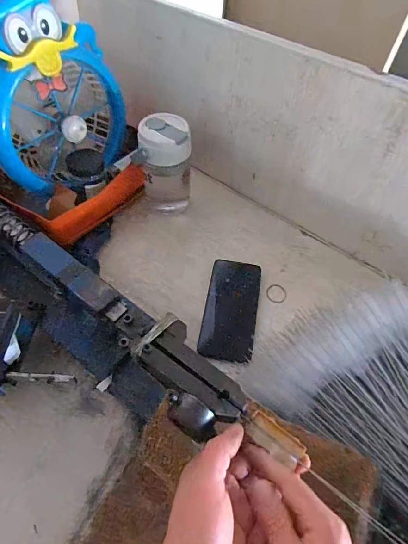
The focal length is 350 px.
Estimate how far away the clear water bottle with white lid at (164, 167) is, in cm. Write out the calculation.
Opposite edges: (163, 112), (168, 211)
Actual size across the line of sight ≈ 17.0 cm
Size in the image = sqrt((168 - 163)^2 + (211 - 112)^2) = 99 px
Depth = focal length * actual size / size in the image = 350 * 17.0 / 99 = 60.1 cm
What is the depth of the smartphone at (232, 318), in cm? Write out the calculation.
Opposite edges: (239, 262), (222, 361)
Actual size across the line of sight ≈ 15.0 cm
Size in the image = sqrt((239 - 222)^2 + (361 - 262)^2) = 100 px
Depth = focal length * actual size / size in the image = 350 * 15.0 / 100 = 52.5 cm
